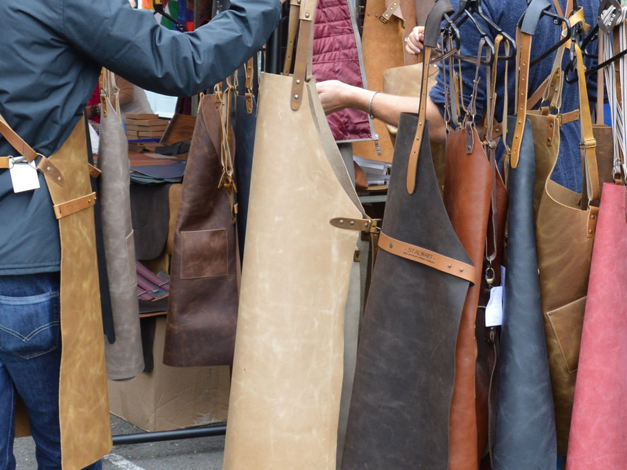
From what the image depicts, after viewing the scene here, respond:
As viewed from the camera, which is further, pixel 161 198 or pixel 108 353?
pixel 161 198

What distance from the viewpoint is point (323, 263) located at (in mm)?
2748

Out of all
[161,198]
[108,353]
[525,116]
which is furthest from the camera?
[161,198]

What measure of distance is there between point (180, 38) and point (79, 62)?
0.29 meters

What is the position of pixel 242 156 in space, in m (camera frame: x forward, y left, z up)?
(3.98, 0.23, 0.26)

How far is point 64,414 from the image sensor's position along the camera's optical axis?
2909 mm

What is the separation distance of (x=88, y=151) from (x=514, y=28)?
1.17 meters

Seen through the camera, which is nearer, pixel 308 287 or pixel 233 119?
pixel 308 287

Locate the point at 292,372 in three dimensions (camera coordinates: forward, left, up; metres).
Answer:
(2.76, 0.04, -0.31)

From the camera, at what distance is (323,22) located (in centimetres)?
570

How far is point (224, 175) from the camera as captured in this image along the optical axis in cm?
400

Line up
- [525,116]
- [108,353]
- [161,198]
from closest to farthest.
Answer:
[525,116] < [108,353] < [161,198]

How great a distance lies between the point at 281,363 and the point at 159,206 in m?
1.95

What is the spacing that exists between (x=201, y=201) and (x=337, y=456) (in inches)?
56.1

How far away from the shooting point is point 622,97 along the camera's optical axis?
8.93ft

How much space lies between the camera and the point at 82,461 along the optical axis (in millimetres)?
2958

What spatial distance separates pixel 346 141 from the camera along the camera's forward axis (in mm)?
5212

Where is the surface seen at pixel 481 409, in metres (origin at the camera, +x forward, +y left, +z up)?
(2.74, -0.38, -0.40)

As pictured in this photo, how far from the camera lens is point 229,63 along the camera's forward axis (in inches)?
104

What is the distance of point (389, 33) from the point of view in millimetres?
6590

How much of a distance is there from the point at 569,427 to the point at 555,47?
33.9 inches

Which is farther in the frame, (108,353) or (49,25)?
(108,353)

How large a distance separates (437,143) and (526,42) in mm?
336
